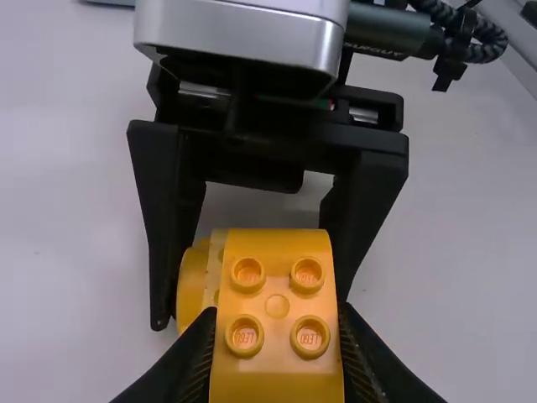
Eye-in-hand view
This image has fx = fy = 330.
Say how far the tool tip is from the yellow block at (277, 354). 16 millimetres
